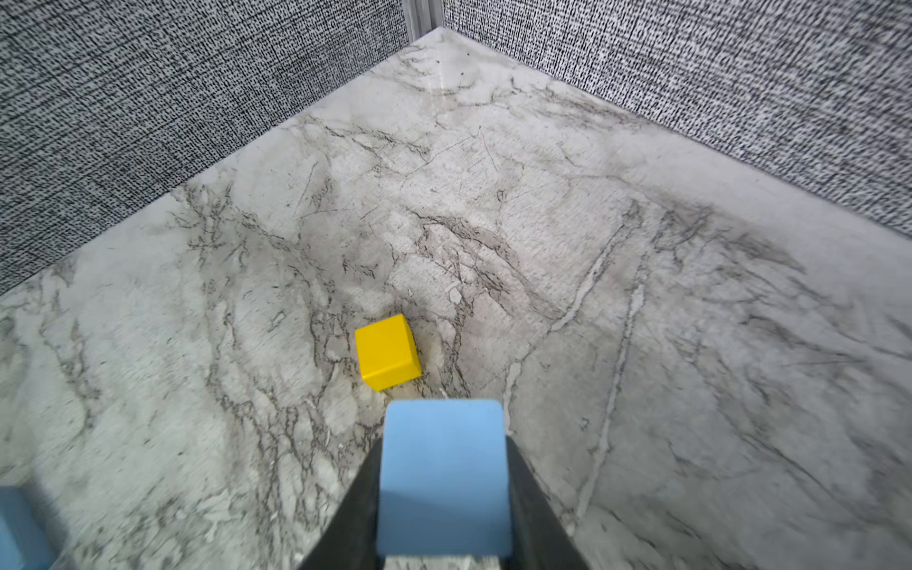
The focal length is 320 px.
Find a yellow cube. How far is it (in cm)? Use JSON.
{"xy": [387, 352], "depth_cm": 18.6}
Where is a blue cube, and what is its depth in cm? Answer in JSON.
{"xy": [443, 472], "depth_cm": 7.3}
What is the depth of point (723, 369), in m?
0.188
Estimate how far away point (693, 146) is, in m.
0.279
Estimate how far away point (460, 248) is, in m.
0.254
